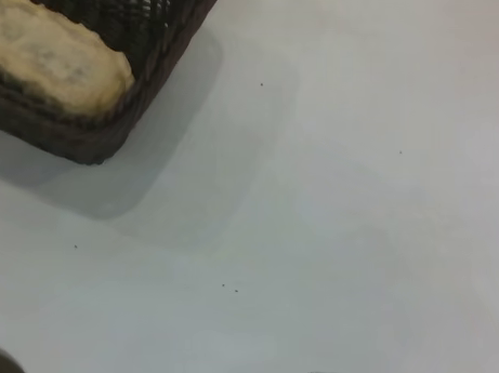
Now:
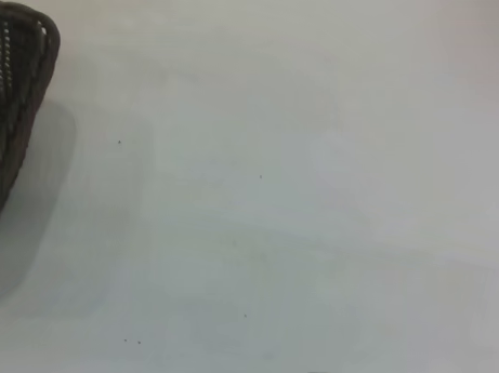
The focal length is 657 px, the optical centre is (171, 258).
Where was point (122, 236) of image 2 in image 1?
[245, 180]
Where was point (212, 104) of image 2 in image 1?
[370, 62]
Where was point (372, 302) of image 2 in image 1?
[491, 308]
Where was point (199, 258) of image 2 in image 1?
[318, 221]
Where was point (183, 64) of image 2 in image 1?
[349, 13]
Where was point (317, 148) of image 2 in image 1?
[472, 133]
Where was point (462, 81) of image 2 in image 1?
out of view
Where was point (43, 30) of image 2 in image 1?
out of view
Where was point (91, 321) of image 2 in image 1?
[196, 258]
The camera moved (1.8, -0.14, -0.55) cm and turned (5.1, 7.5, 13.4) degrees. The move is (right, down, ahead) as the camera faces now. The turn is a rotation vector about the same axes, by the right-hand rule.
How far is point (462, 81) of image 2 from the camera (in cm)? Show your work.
Match in image 1: out of view, so can't triangulate
Estimated depth: about 60.5 cm
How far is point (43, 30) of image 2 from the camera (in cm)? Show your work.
Match in image 1: out of view, so can't triangulate
Estimated depth: about 47.2 cm
